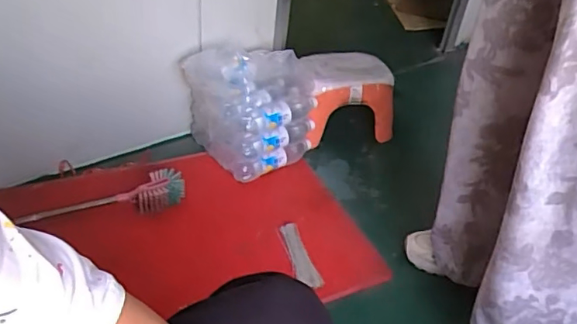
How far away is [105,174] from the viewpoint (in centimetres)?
125.3

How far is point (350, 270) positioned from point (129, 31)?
2.918 feet

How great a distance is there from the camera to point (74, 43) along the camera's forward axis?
1.493 m

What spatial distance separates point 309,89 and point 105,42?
0.607m

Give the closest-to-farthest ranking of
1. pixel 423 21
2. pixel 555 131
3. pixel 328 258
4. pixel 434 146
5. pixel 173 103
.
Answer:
pixel 555 131, pixel 328 258, pixel 173 103, pixel 434 146, pixel 423 21

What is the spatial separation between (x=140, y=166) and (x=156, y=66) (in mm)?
319

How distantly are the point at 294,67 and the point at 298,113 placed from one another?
0.127 metres

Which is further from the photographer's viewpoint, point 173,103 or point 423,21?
point 423,21

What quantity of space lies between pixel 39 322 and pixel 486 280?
678 mm

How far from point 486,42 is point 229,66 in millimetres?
686

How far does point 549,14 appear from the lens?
0.662 meters

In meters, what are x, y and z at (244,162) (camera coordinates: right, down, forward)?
(-0.107, 0.001, 1.263)

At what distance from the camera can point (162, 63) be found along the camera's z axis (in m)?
1.439

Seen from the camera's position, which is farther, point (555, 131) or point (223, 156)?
point (223, 156)

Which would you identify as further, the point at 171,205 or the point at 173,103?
the point at 173,103

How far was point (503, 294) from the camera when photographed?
0.795 m

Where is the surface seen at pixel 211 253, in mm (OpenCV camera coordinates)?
(-165, 197, 1110)

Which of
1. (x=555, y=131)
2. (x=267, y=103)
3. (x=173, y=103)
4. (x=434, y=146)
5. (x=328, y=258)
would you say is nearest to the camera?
(x=555, y=131)

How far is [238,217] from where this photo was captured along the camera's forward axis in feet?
3.877

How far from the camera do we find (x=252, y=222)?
3.852 ft

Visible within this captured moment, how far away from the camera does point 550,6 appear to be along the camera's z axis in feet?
2.152

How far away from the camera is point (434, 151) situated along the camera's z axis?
1.641 metres

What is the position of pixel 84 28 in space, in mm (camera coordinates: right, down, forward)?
(-583, -382, 1478)
